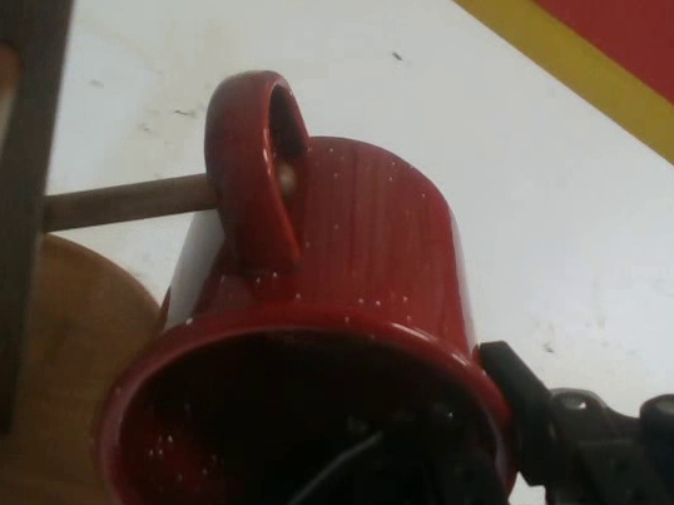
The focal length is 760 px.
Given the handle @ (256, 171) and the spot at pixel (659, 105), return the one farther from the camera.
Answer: Farther: the spot at pixel (659, 105)
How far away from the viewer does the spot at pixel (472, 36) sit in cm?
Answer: Its depth is about 55.2cm.
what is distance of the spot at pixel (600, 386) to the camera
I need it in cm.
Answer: The depth is 41.9cm.
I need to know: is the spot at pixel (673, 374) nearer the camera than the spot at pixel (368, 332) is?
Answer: no
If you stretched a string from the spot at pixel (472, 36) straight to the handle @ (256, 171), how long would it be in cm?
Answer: Straight line: 45.2cm.
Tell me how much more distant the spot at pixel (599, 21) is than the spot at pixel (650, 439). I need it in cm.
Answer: My estimate is 62.7cm.
